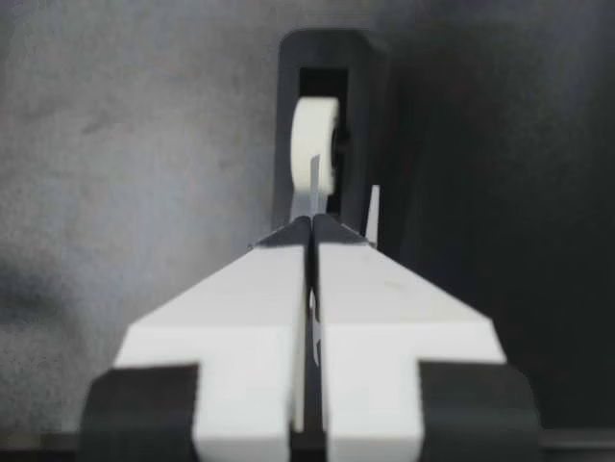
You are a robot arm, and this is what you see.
Prompt: Not the pixel distance, the real one: how far is the spot at pixel column 283, row 106 from the spot at pixel column 70, row 385, in centimeters?
Response: 23.6

Prompt: Which is the more distant of the spot at pixel column 283, row 106 and the spot at pixel column 197, row 70?
Response: spot at pixel column 197, row 70

Prompt: Could you check if the spot at pixel column 142, row 221 is closer to the camera than 20 cm?
Response: no

